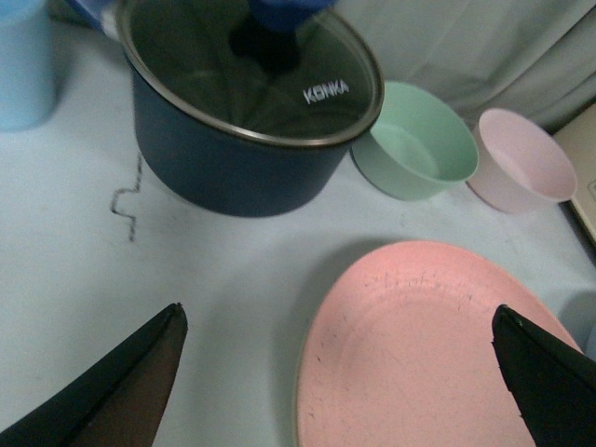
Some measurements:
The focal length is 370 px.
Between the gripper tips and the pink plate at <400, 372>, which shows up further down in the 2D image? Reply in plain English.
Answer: In the 2D image, the pink plate at <400, 372> appears further down.
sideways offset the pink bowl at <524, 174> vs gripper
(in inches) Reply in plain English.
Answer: The left/right gap between the gripper fingers and the pink bowl measures 10 in right.
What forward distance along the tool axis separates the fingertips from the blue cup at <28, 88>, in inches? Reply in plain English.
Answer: The blue cup at <28, 88> lies ahead of the gripper tips, along the gripper axis, by 6 in.
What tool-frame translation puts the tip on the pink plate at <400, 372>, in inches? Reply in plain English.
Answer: Seen from the gripper's frame, the fingertips reach the pink plate at <400, 372> by moving 2 in right, 5 in down and 3 in forward.
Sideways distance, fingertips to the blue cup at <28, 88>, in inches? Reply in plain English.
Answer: The TCP must translate sideways to align with the blue cup at <28, 88>, by 7 in left.
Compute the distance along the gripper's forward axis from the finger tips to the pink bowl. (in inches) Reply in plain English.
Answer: Moving straight along its axis, the tool tip reaches the level of the pink bowl after 13 in.
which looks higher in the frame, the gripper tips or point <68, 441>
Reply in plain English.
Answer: In the frame, the gripper tips appear higher than point <68, 441>.
